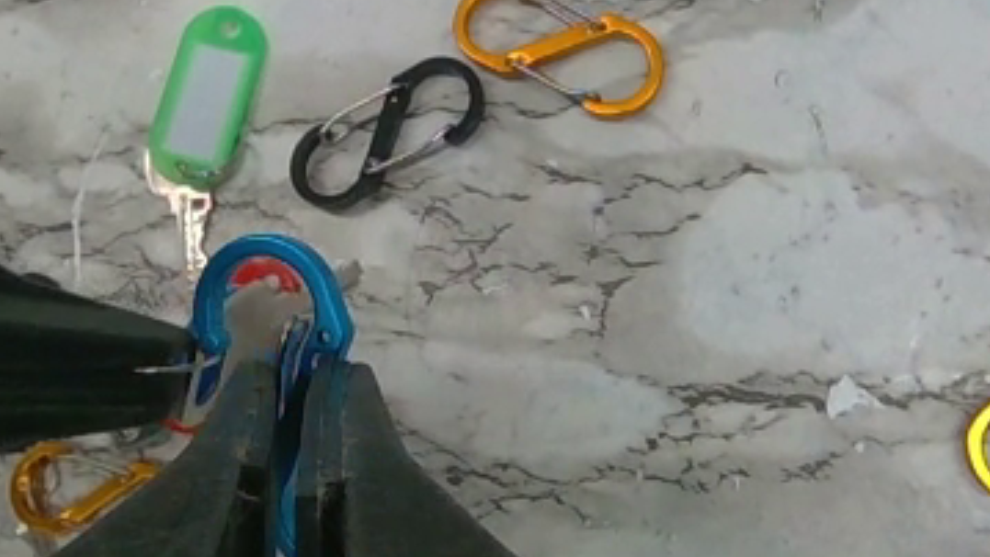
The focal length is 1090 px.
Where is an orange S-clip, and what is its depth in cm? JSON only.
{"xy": [583, 34], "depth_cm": 24.8}
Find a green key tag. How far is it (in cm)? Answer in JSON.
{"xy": [216, 75], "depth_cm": 28.0}
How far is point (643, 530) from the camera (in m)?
0.232
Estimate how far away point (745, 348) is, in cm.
23.1
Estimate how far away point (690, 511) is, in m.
0.230
